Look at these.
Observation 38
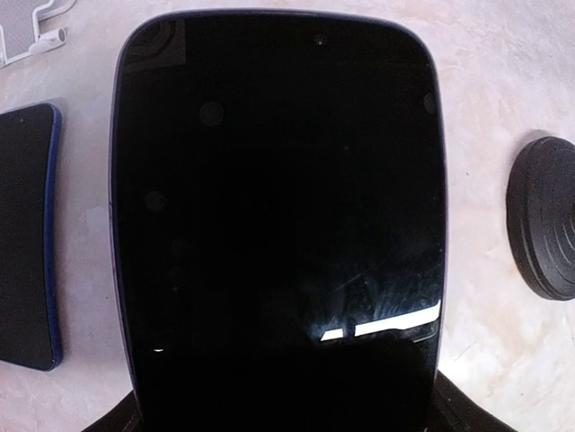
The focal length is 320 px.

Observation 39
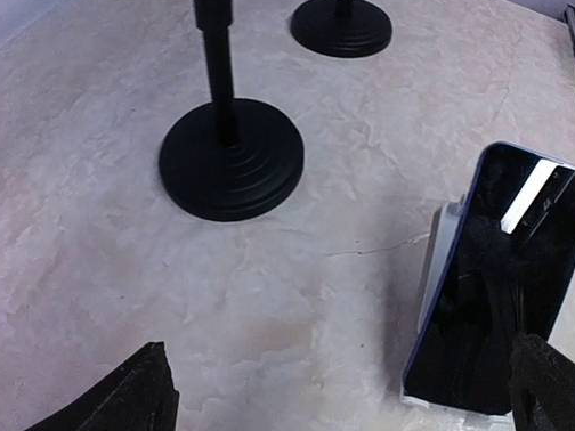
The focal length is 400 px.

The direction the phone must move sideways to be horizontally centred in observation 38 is right.
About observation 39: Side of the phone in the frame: right.
